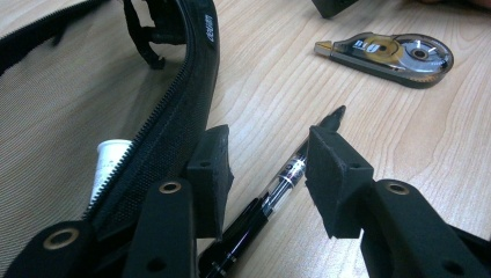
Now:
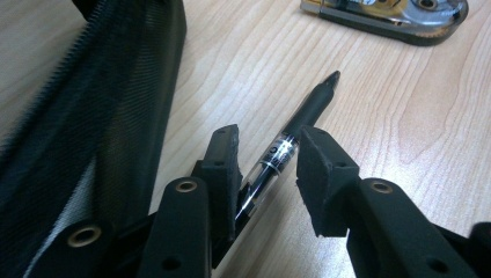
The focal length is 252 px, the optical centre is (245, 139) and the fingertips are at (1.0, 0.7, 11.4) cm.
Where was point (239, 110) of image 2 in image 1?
[260, 133]
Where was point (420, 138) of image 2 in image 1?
[412, 165]
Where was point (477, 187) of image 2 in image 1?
[459, 209]
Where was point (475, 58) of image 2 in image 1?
[460, 101]
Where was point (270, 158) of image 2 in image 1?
[286, 173]
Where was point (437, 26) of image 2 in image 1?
[427, 73]
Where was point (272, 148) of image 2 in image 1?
[288, 165]
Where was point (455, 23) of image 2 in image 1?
[443, 72]
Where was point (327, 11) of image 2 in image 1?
[336, 55]
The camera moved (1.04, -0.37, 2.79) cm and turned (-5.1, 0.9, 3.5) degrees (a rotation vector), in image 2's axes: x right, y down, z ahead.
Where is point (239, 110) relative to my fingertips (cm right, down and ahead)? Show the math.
Same point in image 1: (260, 133)
Lens distortion: small
With the camera's turn undone = (260, 133) rotated by (5.1, -0.9, -3.5) degrees = (255, 110)
Disparity in x = 255 - 239 = 16 px
Pixels from centre = 255 - 245 = 10 px
Depth = (focal length × move right - pixels from centre × move ahead) / disparity = (252 × 1.04 - 10 × 2.79) / 16 = (262.08 - 27.9) / 16 = 234.18 / 16 = 14.6 cm
Right of the camera = (x - centre x) × depth / focal length = (239 - 245) × 14.6 / 252 = -0.3 cm
Down from the camera = (y - centre y) × depth / focal length = (110 - 139) × 14.6 / 252 = -1.7 cm
From the fingertips = (right, down, depth) - fingertips = (-0.3, -1.7, 14.6) - (1.0, 0.7, 11.4) = (-1.3, -2.4, 3.2) cm
Would closing now pinch that exact spot? no
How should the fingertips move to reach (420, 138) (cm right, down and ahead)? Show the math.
Same point in image 1: (412, 165)
Lens distortion: small
With the camera's turn undone = (412, 165) rotated by (5.1, -0.9, -3.5) degrees = (406, 132)
Disparity in x = 406 - 420 = -14 px
Pixels from centre = 406 - 245 = 161 px
Depth = (focal length × move right - pixels from centre × move ahead) / disparity = (252 × 1.04 - 161 × 2.79) / (-14) = (262.08 - 449.19) / (-14) = -187.11 / (-14) = 13.4 cm
Right of the camera = (x - centre x) × depth / focal length = (420 - 245) × 13.4 / 252 = 9.3 cm
Down from the camera = (y - centre y) × depth / focal length = (138 - 139) × 13.4 / 252 = -0.1 cm
From the fingertips = (right, down, depth) - fingertips = (9.3, -0.1, 13.4) - (1.0, 0.7, 11.4) = (8.3, -0.8, 2.0) cm
Would closing now pinch that exact spot? no
